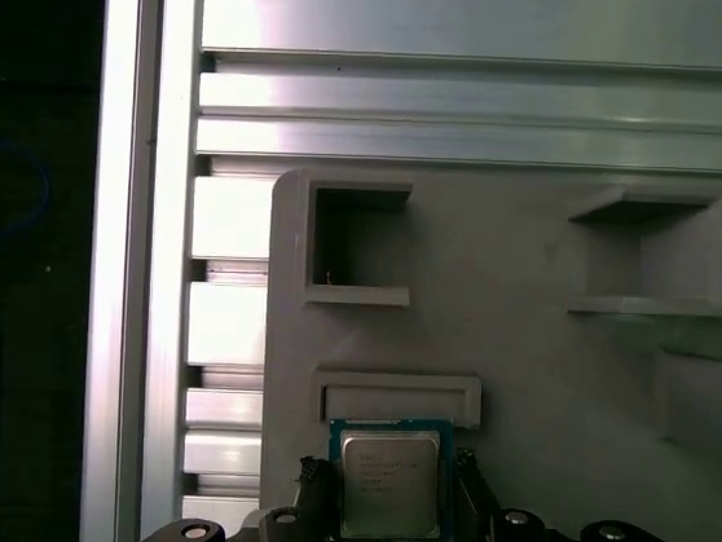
**Measure point (215, 168) to the cpu near (390, 483), straight line.
[a] 0.130m
[b] 0.479m
[c] 0.068m
[d] 0.250m**
[a] 0.130m

**please estimate depth for the low raised ledge near (400, 400)
[a] 0.174m
[b] 0.731m
[c] 0.085m
[d] 0.357m**
[a] 0.174m

**Check which of point (531, 239) and point (21, 426) is farther from the camera.
[a] point (531, 239)
[b] point (21, 426)**
[b] point (21, 426)

